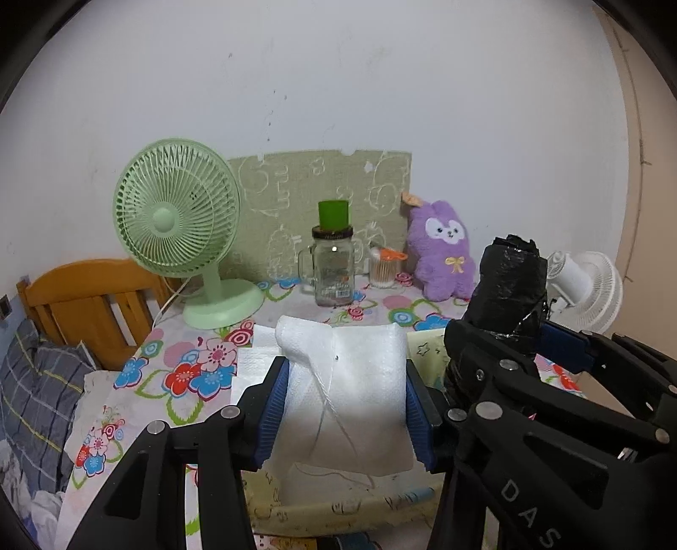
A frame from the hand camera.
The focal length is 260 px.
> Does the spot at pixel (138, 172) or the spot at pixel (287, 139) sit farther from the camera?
The spot at pixel (287, 139).
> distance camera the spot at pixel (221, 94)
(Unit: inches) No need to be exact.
Approximately 15 inches.
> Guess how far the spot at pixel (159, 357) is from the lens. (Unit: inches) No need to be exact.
Approximately 14 inches.
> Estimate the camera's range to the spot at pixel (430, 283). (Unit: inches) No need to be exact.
Approximately 19 inches.
